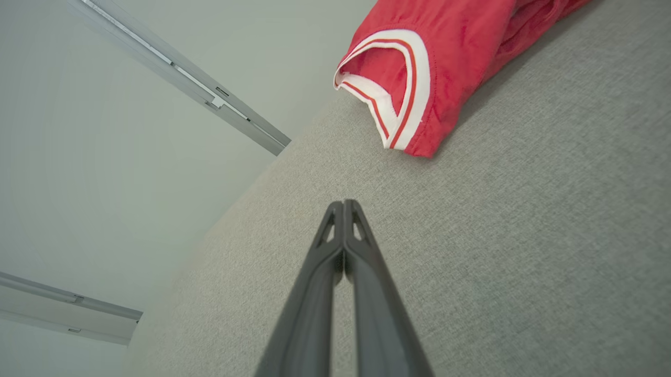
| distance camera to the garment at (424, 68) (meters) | 0.195 |
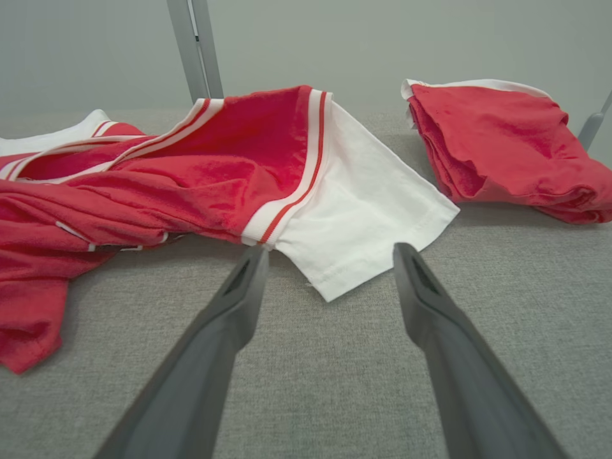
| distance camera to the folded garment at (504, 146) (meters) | 0.246 |
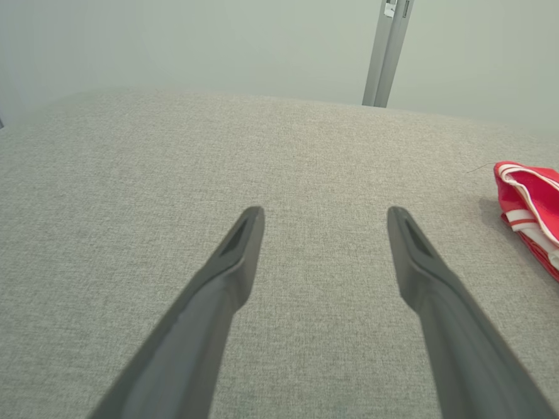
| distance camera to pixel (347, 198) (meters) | 0.265 |
